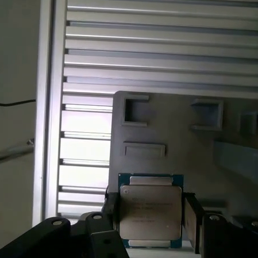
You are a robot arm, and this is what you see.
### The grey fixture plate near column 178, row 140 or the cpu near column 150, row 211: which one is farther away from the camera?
the grey fixture plate

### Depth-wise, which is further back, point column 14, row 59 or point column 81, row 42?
point column 14, row 59

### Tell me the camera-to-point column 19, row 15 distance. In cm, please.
about 115.2 centimeters

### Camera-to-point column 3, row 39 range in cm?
about 115.8 centimeters

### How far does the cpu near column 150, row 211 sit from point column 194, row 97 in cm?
about 20.5 centimeters

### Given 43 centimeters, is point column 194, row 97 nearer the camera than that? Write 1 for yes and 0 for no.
1

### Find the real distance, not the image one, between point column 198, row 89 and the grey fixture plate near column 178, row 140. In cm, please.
about 7.8 centimeters

